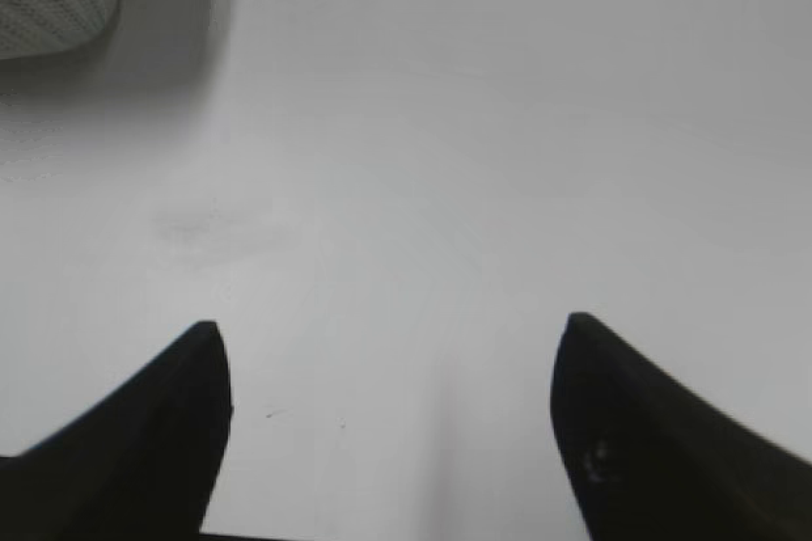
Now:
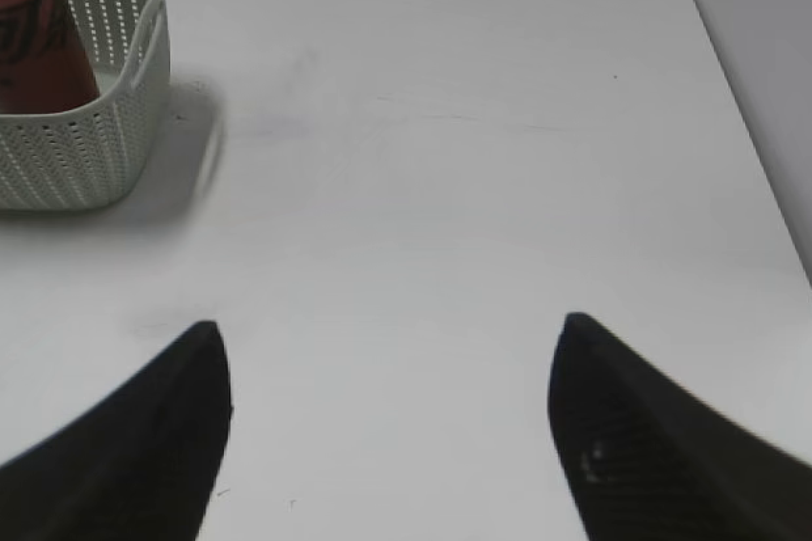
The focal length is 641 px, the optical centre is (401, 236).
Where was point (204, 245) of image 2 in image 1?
[225, 126]
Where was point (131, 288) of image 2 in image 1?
[151, 183]
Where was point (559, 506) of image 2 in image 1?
hidden
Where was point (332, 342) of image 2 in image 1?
[373, 249]
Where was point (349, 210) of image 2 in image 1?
[389, 74]
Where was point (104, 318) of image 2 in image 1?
[127, 220]
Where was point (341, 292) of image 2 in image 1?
[382, 187]
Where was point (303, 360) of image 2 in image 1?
[343, 271]
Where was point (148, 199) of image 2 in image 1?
[154, 63]
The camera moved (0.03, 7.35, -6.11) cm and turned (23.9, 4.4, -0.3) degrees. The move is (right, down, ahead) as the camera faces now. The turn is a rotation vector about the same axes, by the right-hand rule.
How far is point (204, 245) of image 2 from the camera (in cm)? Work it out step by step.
Match in image 1: (225, 126)
Lens distortion: small
With the camera's turn undone = (225, 126) rotated by (-23.9, -4.4, 0.3) degrees = (167, 397)
Disparity in y = 397 − 245 = 152 px
Pixels from centre = 397 − 236 = 161 px
Depth = (focal length × move down − pixels from centre × move ahead) / disparity = (641 × 7.35 − 161 × (-6.11)) / 152 = (4711.35 − (-983.71)) / 152 = 5695.06 / 152 = 37.5 cm
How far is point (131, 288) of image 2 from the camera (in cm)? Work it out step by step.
Match in image 1: (151, 183)
Lens distortion: small
With the camera's turn undone = (151, 183) rotated by (-23.9, -4.4, 0.3) degrees = (75, 460)
Disparity in y = 460 − 288 = 172 px
Pixels from centre = 460 − 236 = 224 px
Depth = (focal length × move down − pixels from centre × move ahead) / disparity = (641 × 7.35 − 224 × (-6.11)) / 172 = (4711.35 − (-1368.64)) / 172 = 6079.99 / 172 = 35.3 cm
